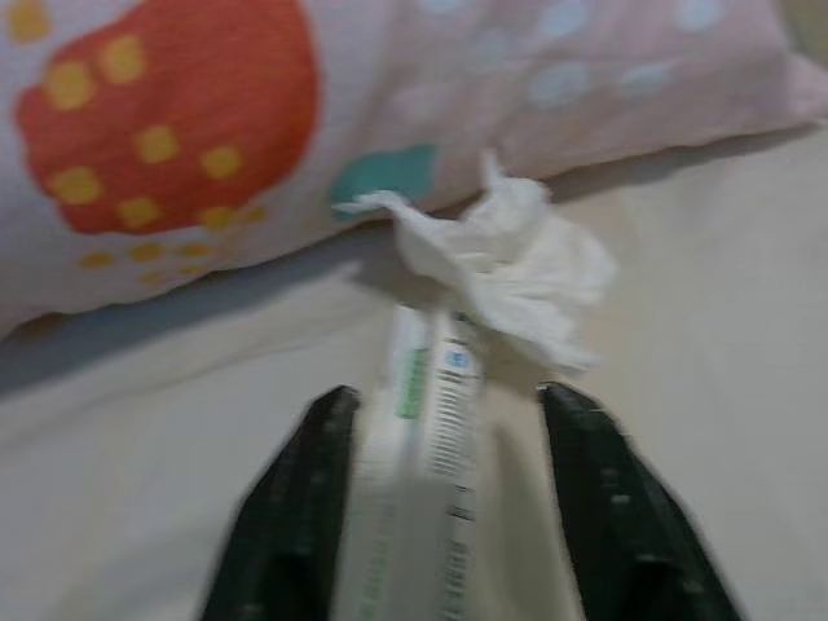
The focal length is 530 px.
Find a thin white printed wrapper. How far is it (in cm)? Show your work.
Position in the image: (524, 268)
Edges: (462, 299), (546, 190)
Span in the image = sqrt((546 - 462)**2 + (299 - 190)**2) = 138 px
Actual span ~ 4.8 cm
Distance = focal length * actual span / span in the image = 530 * 4.8 / 138 = 18.4 cm
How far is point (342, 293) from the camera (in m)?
0.196
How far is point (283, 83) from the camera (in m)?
0.137
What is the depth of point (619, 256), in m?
0.190
